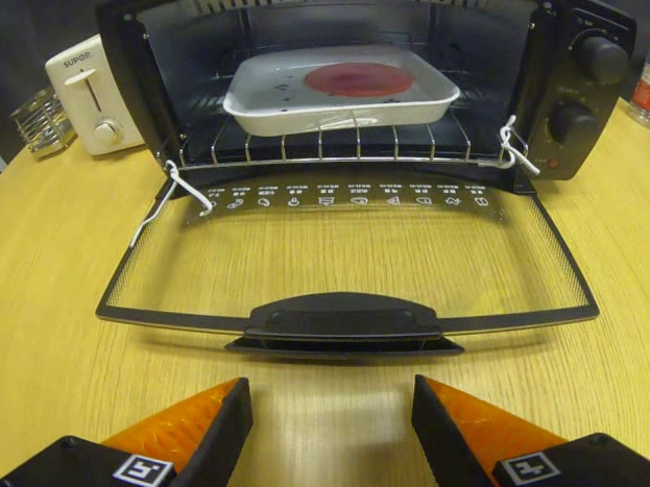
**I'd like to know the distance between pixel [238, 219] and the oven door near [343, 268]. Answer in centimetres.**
8.3 cm

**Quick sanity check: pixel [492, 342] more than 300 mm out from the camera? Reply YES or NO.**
NO

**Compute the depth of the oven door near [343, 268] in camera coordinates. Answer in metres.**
0.190 m

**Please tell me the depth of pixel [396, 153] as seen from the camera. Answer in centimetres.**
19.1 cm

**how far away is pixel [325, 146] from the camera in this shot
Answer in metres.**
0.191 m

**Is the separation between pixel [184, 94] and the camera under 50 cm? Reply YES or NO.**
YES

